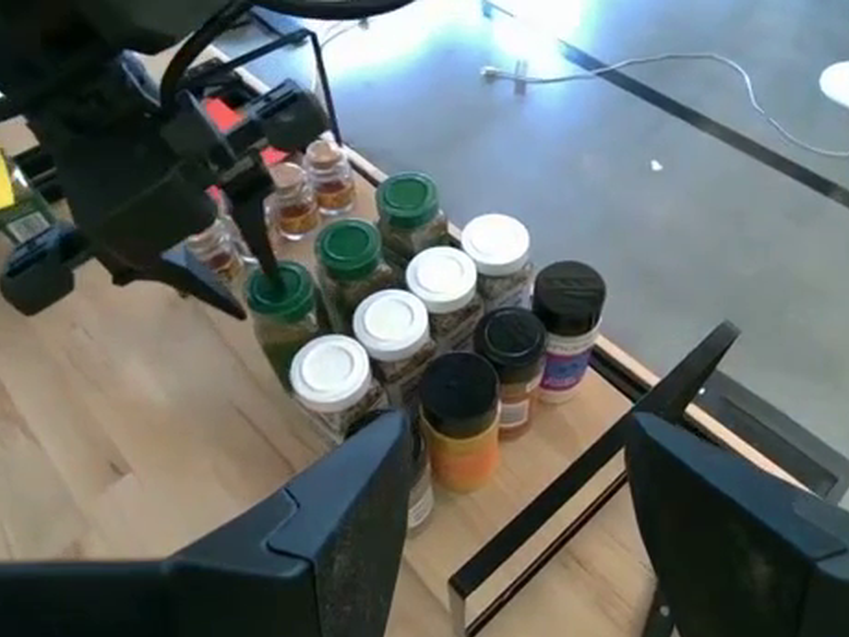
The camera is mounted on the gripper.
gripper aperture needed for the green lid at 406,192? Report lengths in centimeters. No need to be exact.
4 centimeters
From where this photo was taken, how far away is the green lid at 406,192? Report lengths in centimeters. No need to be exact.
42 centimeters
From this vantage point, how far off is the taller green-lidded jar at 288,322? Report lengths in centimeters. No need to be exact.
37 centimeters
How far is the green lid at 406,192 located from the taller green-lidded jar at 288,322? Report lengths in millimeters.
123 millimeters
